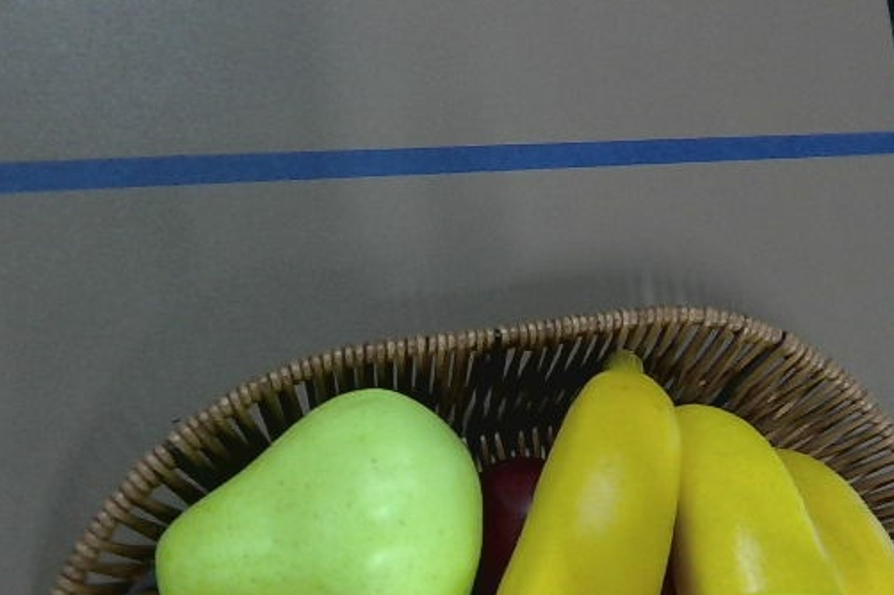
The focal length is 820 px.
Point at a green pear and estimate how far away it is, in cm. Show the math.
Pixel: (337, 549)
Endpoints: (220, 488), (478, 555)
Size in pixels = sqrt((478 - 220)^2 + (555 - 488)^2) = 267 px
Actual size ≈ 7.3 cm
Distance from the camera = focal length * actual size / size in pixels = 820 * 7.3 / 267 = 22.4 cm
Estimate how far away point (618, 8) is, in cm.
32.8
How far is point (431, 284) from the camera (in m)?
0.30
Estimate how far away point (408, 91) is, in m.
0.30
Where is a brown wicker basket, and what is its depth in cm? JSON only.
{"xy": [503, 385], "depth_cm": 27.5}
